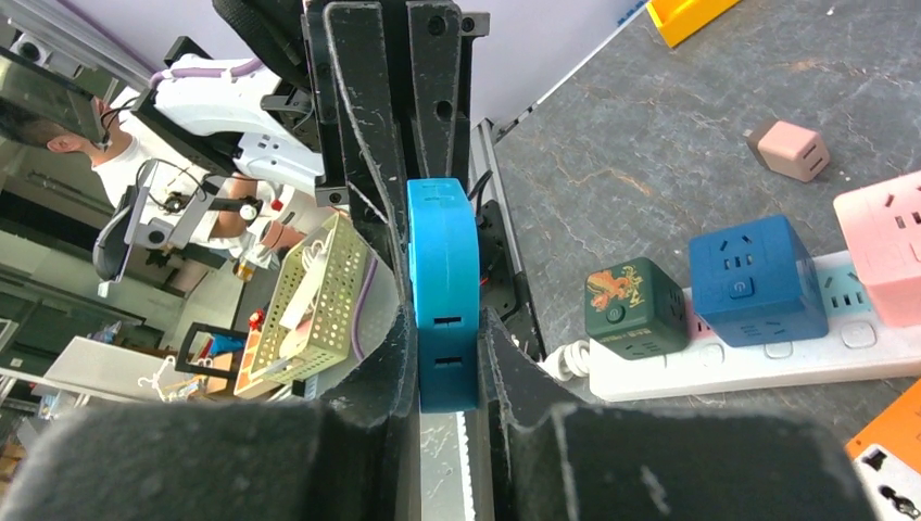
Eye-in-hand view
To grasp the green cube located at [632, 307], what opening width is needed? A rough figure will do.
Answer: Around 7 centimetres
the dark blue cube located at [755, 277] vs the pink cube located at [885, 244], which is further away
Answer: The dark blue cube
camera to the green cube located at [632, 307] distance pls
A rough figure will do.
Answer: Around 33 centimetres
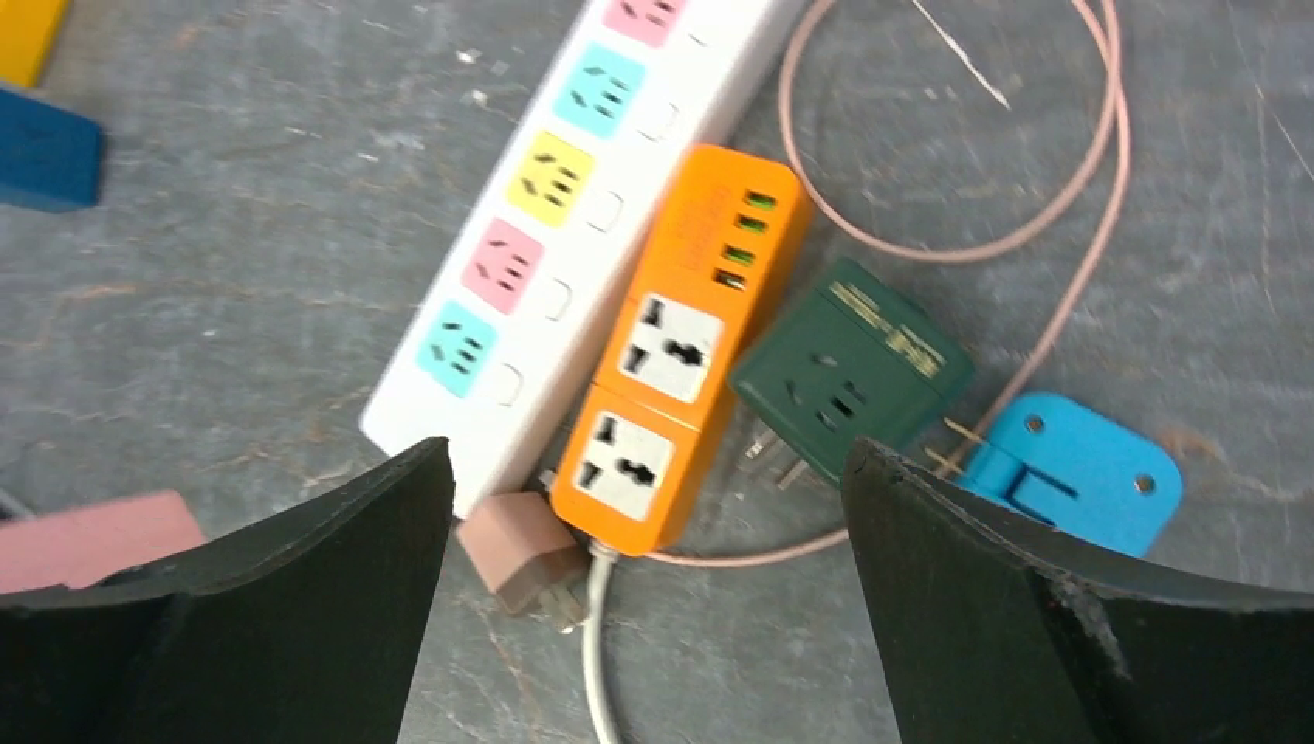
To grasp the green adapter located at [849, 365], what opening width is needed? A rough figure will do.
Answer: Around 6 centimetres
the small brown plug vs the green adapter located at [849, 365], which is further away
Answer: The small brown plug
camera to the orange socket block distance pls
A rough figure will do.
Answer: Around 26 centimetres
